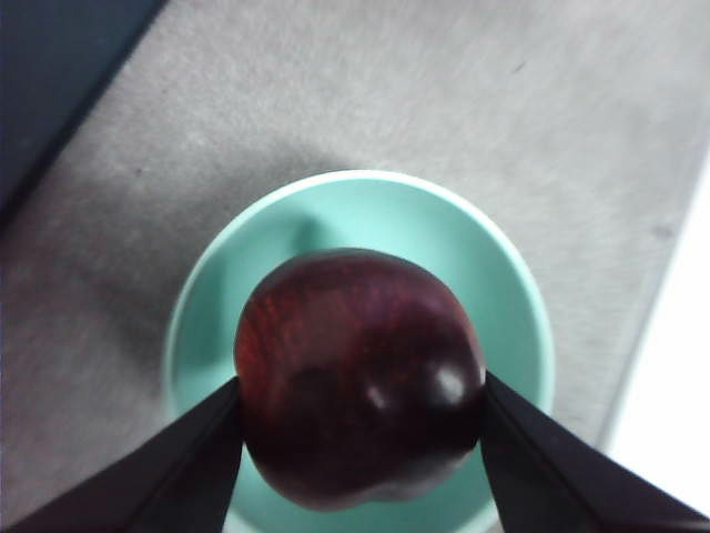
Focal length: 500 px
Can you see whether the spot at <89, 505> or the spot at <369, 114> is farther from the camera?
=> The spot at <369, 114>
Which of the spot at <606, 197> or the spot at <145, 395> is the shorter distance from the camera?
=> The spot at <145, 395>
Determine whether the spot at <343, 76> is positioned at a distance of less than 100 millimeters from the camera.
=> Nope
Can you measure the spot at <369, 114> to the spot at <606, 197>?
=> 124 millimeters
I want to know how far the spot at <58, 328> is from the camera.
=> 189 millimeters
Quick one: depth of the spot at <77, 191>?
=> 196 millimeters
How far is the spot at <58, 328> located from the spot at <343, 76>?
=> 156 millimeters
